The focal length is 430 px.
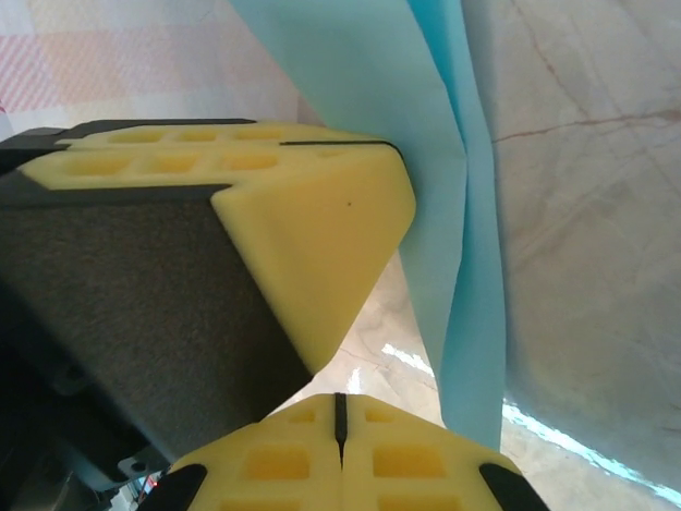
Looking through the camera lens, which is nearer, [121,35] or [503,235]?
[503,235]

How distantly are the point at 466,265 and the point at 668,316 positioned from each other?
0.03m

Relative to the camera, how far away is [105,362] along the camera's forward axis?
62 millimetres

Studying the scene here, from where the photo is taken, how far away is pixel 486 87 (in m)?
0.07

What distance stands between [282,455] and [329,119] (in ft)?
0.22

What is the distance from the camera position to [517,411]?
0.09m

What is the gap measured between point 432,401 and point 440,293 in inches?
1.39

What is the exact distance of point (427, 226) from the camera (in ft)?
0.29

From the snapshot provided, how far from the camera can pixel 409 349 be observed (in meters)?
0.11

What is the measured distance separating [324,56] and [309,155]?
2.7 centimetres

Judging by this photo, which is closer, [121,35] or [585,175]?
[585,175]

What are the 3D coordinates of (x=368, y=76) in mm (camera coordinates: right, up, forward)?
(5, 34, 82)

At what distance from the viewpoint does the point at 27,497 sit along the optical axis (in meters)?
0.08

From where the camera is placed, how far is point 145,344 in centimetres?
6.2

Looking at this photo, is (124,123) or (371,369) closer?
(124,123)

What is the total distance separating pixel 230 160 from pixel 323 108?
3.1 cm

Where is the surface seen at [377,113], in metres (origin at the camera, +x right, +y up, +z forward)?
(0.007, 0.028, 0.084)

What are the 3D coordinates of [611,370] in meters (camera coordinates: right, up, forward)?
(0.046, -0.020, 0.072)

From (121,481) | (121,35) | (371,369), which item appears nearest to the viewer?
(121,481)

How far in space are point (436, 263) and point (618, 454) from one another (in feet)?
0.16

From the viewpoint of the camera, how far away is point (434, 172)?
0.266 ft

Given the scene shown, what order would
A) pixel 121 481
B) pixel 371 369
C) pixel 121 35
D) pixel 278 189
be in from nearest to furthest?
pixel 278 189 → pixel 121 481 → pixel 371 369 → pixel 121 35

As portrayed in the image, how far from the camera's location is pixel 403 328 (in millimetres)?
108
